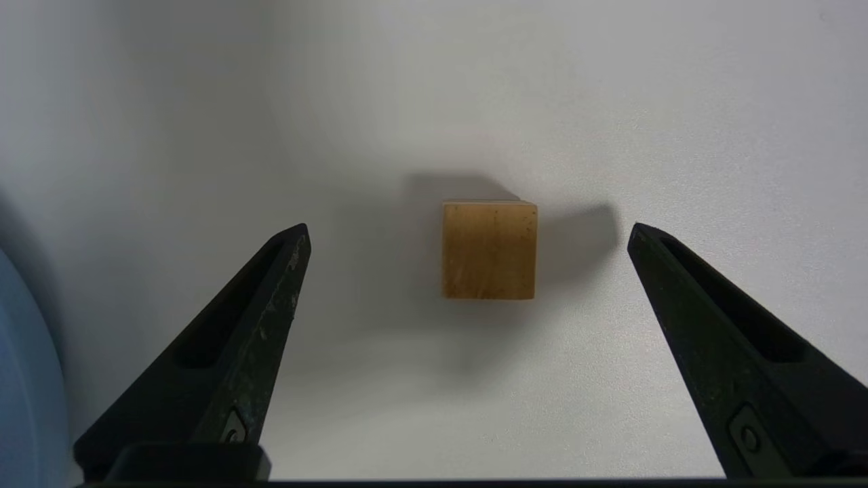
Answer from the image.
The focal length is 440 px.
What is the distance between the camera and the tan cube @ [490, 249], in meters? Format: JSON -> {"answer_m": 0.118}
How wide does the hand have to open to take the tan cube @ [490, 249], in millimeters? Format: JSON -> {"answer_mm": 25}
